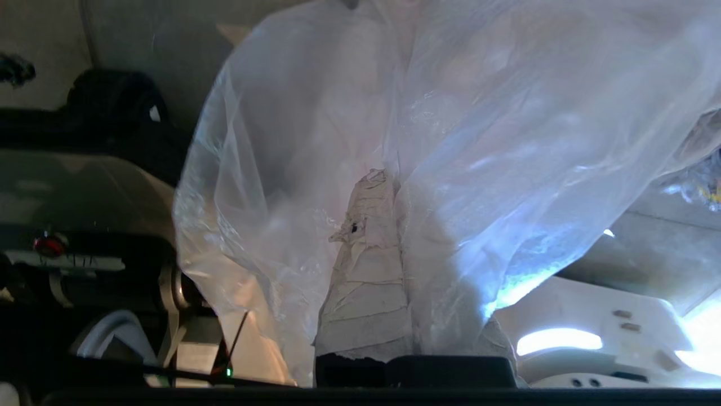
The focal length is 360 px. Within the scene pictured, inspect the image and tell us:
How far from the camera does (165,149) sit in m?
0.377

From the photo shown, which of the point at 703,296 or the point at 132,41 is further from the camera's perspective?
the point at 703,296

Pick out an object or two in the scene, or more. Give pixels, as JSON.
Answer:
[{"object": "trash bag", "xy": [479, 141]}]

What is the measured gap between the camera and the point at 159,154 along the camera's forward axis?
0.368 meters

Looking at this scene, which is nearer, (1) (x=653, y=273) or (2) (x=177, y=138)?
(2) (x=177, y=138)

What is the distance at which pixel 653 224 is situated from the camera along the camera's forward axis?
679 millimetres

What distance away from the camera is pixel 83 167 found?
344 millimetres

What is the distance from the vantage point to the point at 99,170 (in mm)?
347

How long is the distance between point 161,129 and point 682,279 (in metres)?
1.029

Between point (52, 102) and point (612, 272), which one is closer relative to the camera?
point (52, 102)

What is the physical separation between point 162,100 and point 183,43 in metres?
0.092

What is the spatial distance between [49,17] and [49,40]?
33 millimetres

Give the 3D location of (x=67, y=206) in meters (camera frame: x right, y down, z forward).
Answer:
(-0.303, 0.003, 0.374)

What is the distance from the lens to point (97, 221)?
38.6 cm

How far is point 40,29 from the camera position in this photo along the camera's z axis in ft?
1.612

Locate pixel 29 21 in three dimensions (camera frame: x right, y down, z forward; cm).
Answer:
(-44.3, -24.3, 48.6)

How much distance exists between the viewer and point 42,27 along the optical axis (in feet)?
1.606

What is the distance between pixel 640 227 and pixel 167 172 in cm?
79.4
